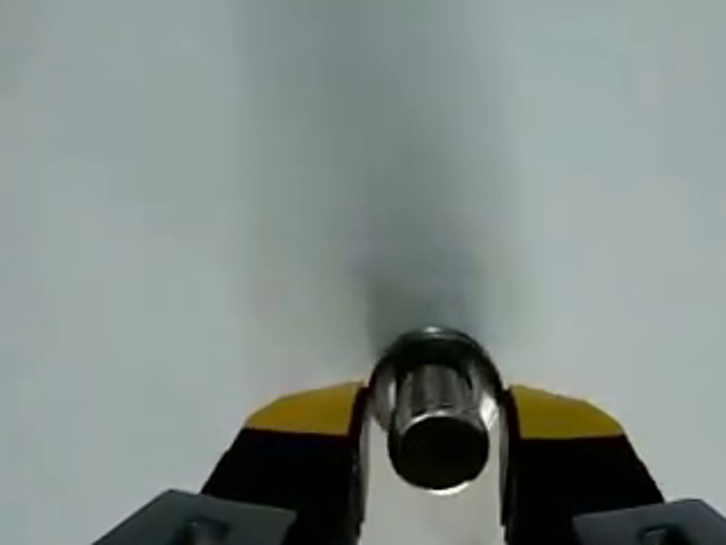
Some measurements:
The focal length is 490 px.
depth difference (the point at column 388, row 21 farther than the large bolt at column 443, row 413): 67mm
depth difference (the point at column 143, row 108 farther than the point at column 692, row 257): 23mm
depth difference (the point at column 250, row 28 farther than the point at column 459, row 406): 68mm
